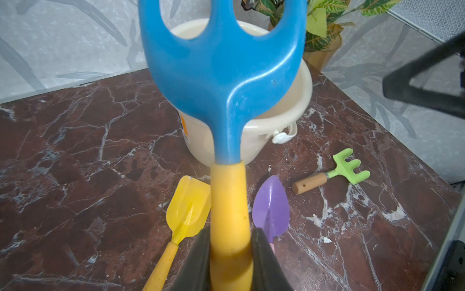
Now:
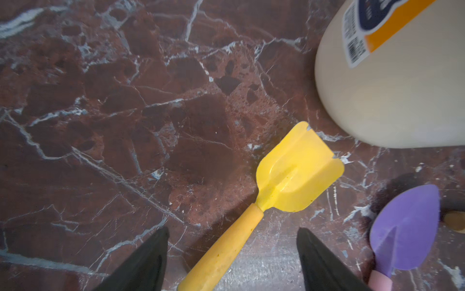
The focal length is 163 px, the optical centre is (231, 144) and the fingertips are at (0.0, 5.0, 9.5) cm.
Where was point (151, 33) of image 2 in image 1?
[73, 166]
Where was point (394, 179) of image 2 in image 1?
[258, 181]
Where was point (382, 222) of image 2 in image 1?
[257, 211]
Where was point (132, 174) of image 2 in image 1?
[71, 269]
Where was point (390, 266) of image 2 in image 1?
[271, 236]
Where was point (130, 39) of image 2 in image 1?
[57, 176]
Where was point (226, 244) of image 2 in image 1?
[151, 279]
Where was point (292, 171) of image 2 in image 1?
[191, 207]
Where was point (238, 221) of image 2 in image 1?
[159, 260]
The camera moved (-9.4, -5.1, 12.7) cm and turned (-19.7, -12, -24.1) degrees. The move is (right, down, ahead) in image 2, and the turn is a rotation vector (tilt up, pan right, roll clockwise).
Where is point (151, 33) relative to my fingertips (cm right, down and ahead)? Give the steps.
Match in image 1: (73, 166)
Lens distortion: small, but non-square pixels can throw off triangulation
Depth by eye ≈ 19.7 cm
Right of the camera ≈ -9.7 cm
Down from the camera ≈ -12.5 cm
From the fingertips = (right, down, depth) - fingertips = (-9.7, -12.5, 19.7) - (0.0, 5.0, 9.5) = (-9.7, -17.5, 10.2) cm
Is that point where the fingertips would close? no
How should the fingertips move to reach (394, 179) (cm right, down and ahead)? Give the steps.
Match in image 1: (258, 181)
Lens distortion: small
Without the rotation = (258, 181) rotated by (19.7, 12, 24.1) degrees = (286, 141)
Disparity in x = 286 - 394 = -108 px
Pixels from centre = 286 - 231 = 55 px
Depth = (focal length * move right - pixels from centre * move ahead) / disparity = (163 * (-9.4) - 55 * 12.7) / (-108) = (-1532.2 - 698.5) / (-108) = -2230.7 / (-108) = 20.7 cm
Right of the camera ≈ 20.8 cm
Down from the camera ≈ 4.1 cm
From the fingertips = (right, down, depth) - fingertips = (20.8, 4.1, 20.7) - (0.0, 5.0, 9.5) = (20.8, -0.9, 11.2) cm
Is that point where the fingertips would close? no
